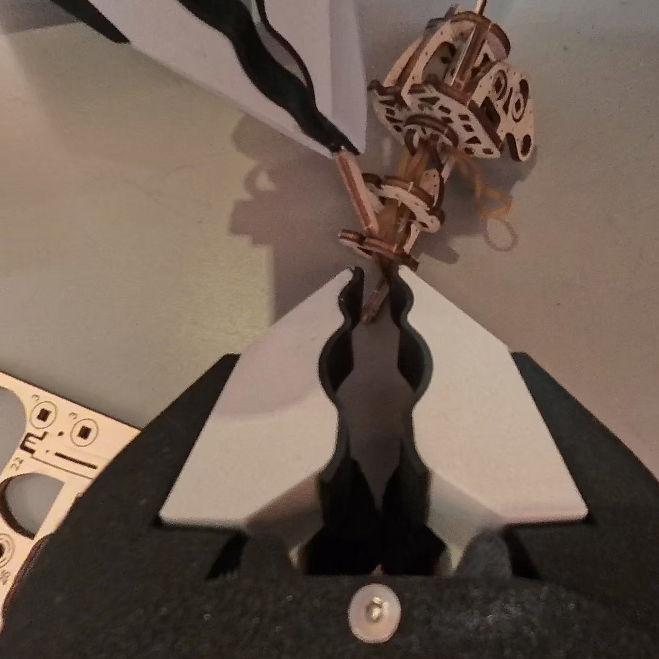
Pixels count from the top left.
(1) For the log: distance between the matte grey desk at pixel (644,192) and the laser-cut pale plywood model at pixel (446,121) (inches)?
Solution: About 3.6 in.
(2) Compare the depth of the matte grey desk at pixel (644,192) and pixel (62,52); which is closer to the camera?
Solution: The matte grey desk at pixel (644,192).
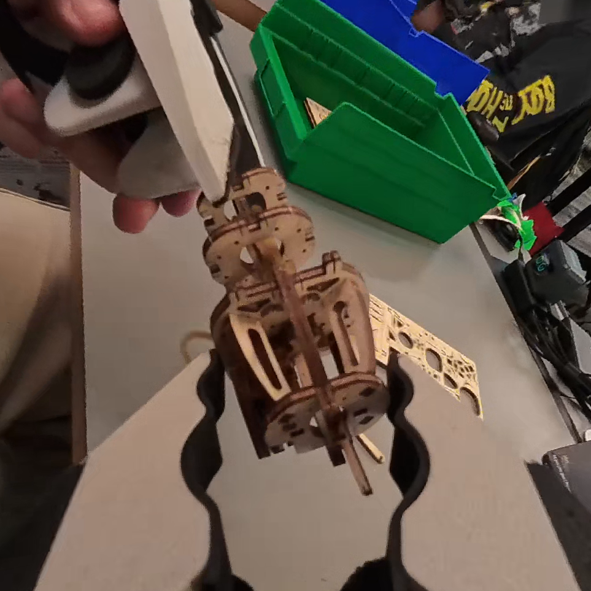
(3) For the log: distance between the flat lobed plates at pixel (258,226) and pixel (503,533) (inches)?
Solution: About 4.1 in.
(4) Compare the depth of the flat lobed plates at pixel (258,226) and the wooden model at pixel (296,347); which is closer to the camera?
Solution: The wooden model.
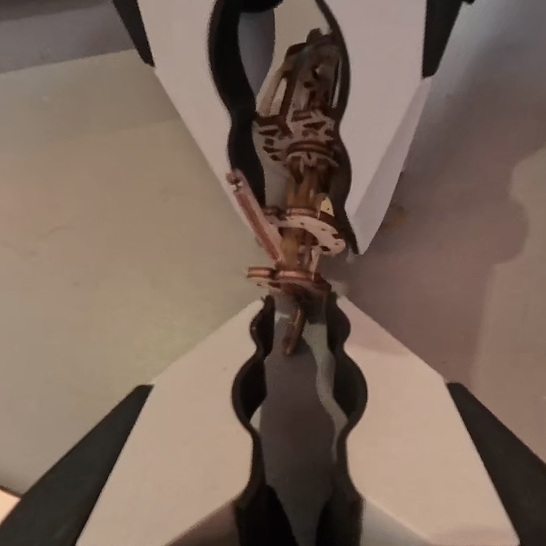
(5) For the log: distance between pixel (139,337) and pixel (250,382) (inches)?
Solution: About 3.2 in.
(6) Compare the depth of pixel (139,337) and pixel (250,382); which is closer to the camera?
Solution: Pixel (250,382).
